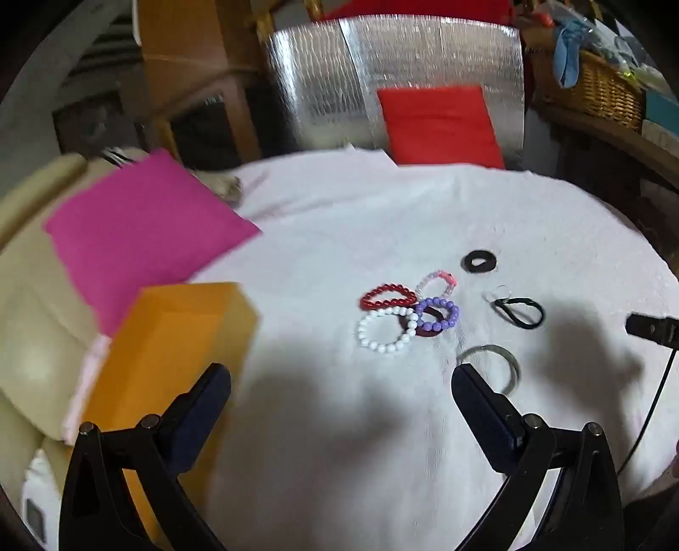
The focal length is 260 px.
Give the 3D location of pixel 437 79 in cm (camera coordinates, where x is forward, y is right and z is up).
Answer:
(68.1, 37.0, 79.1)

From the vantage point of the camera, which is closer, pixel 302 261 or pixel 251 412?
pixel 251 412

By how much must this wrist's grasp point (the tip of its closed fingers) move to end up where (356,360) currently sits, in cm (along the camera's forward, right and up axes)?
(12.4, 1.8, -3.5)

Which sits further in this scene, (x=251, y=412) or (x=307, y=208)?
(x=307, y=208)

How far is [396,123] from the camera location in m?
0.747

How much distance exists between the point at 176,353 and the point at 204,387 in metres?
0.277

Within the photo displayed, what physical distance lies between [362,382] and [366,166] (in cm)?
53.7

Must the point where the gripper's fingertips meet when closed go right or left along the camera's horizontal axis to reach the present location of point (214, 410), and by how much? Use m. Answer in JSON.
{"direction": "left", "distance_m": 0.049}

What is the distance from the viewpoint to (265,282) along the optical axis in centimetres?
37.8

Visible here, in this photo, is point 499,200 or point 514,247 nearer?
point 514,247

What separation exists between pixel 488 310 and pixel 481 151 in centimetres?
70.2

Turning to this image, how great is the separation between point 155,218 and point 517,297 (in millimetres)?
597

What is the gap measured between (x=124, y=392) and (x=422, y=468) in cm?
38.5

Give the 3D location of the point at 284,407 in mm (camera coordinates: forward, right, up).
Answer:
(228, -52, -112)

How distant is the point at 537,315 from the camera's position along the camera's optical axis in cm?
23.8

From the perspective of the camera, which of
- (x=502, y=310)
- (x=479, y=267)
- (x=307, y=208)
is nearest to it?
(x=502, y=310)

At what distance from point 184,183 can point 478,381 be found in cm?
60.1

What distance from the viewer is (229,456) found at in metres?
0.197

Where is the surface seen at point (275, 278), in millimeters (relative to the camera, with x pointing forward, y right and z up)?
(381, -94, 18)

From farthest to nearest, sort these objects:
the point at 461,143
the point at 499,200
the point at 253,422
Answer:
1. the point at 461,143
2. the point at 499,200
3. the point at 253,422

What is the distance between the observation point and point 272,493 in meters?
0.169

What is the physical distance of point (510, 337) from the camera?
23.0cm

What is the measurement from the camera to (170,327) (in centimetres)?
33.4

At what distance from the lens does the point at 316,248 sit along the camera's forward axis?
42.3cm

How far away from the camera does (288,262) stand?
1.339 ft

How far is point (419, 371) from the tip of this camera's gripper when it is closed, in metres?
0.134

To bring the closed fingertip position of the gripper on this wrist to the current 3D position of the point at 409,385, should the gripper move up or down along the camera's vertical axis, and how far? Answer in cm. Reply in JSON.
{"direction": "down", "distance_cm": 5.2}
